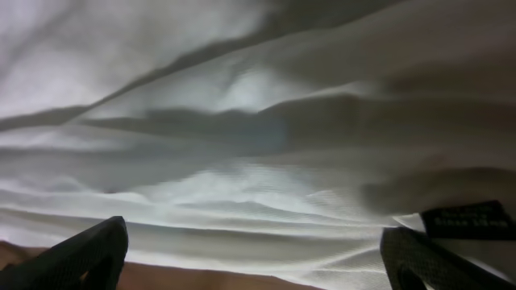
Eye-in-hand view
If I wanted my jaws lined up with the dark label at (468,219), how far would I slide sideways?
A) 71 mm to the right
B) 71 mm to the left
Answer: A
